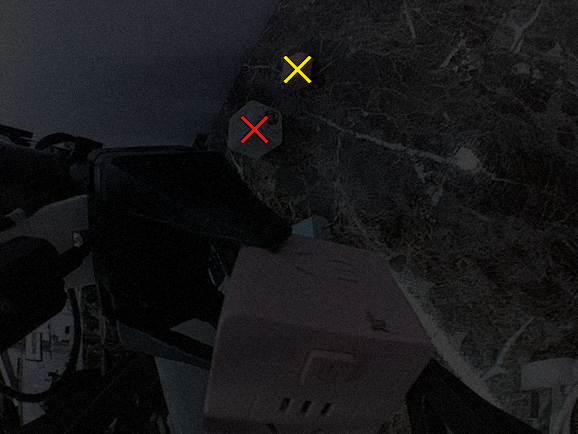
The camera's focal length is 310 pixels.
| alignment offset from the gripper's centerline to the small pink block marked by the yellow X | 1 in to the right, then 4 in up. |
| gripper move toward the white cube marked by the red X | 1 in to the left, then 1 in up, then 13 in forward. |
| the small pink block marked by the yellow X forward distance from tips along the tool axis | 14 in. |
